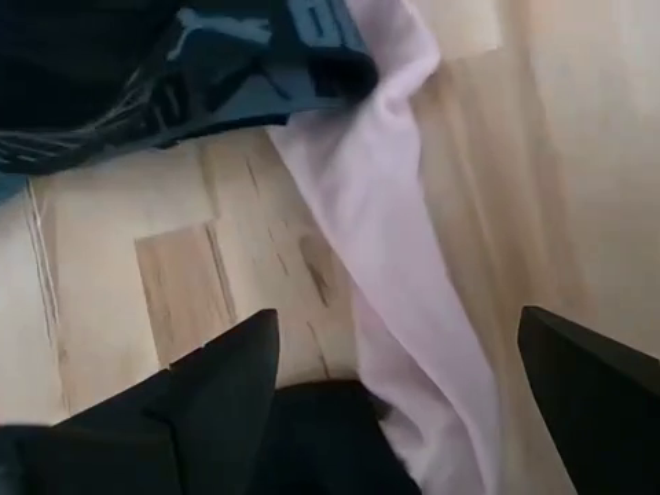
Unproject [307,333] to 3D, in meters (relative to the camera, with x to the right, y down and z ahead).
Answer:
(-0.009, 0.038, 0.197)

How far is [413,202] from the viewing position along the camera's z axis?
0.187 meters

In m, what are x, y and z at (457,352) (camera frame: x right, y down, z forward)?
(0.054, 0.044, 0.184)

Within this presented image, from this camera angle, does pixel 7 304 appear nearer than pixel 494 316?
No

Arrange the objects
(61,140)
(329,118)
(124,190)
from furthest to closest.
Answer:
1. (124,190)
2. (329,118)
3. (61,140)

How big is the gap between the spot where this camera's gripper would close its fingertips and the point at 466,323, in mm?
86

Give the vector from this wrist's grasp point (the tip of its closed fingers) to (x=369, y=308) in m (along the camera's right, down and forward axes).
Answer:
(-0.003, 0.006, 0.077)

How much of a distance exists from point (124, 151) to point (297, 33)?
0.266 ft

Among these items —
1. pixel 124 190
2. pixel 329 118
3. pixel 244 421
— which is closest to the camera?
pixel 244 421

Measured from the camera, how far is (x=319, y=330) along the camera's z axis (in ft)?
0.641

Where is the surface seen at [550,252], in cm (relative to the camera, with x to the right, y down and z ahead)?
(9.1, 0.2, 17.7)

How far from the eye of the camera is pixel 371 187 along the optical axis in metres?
0.191

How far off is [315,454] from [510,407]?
0.273 ft

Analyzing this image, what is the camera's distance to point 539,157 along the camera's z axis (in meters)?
0.177

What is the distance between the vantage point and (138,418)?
0.060 metres

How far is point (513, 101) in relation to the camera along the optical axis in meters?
0.179

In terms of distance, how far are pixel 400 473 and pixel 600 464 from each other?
0.117 metres

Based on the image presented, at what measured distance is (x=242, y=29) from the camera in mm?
139

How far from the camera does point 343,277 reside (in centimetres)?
19.3

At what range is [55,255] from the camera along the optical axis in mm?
220

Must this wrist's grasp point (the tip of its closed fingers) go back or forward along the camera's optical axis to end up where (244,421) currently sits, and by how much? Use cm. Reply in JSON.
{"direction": "back", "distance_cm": 2.4}

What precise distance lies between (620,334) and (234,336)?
16.1cm

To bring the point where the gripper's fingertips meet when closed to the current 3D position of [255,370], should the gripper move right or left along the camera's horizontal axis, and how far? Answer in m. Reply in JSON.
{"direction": "left", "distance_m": 0.034}

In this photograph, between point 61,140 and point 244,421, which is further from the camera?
point 61,140

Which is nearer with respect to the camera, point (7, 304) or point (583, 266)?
point (583, 266)

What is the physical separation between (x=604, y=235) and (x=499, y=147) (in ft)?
0.182

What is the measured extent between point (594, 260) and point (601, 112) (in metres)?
0.060
